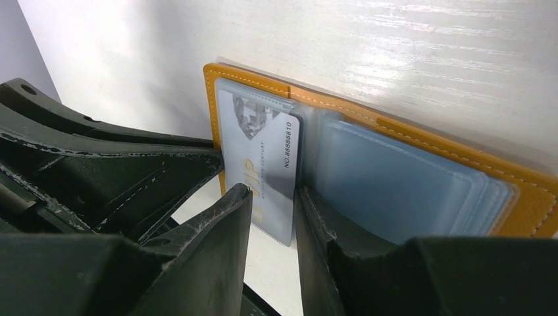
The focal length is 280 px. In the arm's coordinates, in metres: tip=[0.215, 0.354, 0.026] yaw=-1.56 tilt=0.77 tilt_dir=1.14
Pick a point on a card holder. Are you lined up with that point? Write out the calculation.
Card holder: at (487, 184)
Going straight down, the gripper lands at: (278, 186)
Offset right in the image ≈ 0.082 m
Offset up in the image ≈ 0.044 m
Image right, in the arm's axes = (cos(yaw), sin(yaw)) = (cos(-1.56), sin(-1.56)) = (0.011, -1.000)
Image up, in the arm's axes = (-sin(yaw), cos(yaw)) = (1.000, 0.011)
Move = offset right × image right + offset up × image up = 0.082 × (0.011, -1.000) + 0.044 × (1.000, 0.011) = (0.045, -0.082) m
New position = tip + move = (0.215, 0.354) + (0.045, -0.082) = (0.260, 0.272) m
Length of the move = √(0.045² + (-0.082)²) = 0.094 m
Lined up (within 0.02 m)? 0.094 ≥ 0.02, so no
